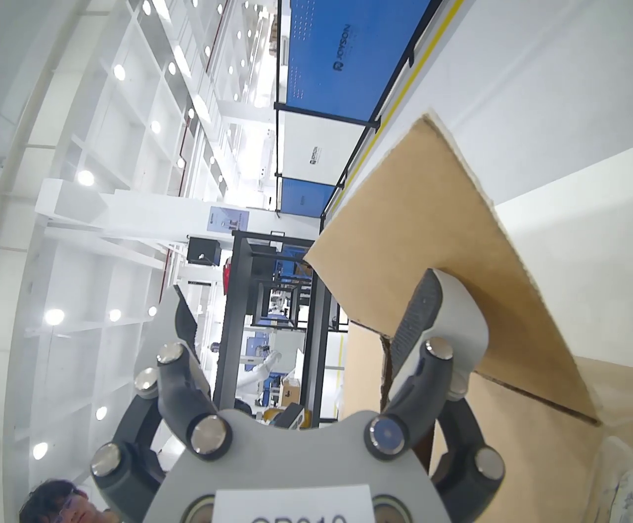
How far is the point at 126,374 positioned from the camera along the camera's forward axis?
448.0cm

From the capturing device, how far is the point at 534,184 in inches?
34.04

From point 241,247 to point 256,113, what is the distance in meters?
5.819

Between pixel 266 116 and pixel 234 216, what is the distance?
9.927 ft

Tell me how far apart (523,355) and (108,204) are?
5.004 metres

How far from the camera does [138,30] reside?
11.723 ft

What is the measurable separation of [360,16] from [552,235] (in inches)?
83.24

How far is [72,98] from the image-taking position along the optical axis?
2810mm

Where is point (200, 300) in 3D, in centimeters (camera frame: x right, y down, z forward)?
(-241.7, 90.6, 542.9)

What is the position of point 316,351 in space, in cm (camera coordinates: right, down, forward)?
(3.4, 34.4, 90.6)

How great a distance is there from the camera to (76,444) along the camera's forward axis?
11.081 feet

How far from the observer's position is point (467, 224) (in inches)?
3.24

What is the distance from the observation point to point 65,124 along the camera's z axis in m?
2.816

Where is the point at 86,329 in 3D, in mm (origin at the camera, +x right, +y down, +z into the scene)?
(-3488, 1060, 3662)

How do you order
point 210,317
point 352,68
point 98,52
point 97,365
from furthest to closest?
point 210,317 > point 97,365 > point 98,52 > point 352,68

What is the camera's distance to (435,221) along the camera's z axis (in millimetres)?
91

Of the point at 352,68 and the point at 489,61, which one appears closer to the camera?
the point at 489,61

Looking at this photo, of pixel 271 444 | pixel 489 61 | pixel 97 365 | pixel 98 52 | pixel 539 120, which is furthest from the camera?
pixel 97 365

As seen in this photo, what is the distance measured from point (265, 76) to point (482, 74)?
19.613 feet

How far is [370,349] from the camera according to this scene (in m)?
0.272

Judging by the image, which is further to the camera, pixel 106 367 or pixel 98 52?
pixel 106 367

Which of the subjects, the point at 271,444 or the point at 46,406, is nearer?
the point at 271,444

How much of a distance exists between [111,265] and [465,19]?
5545 mm
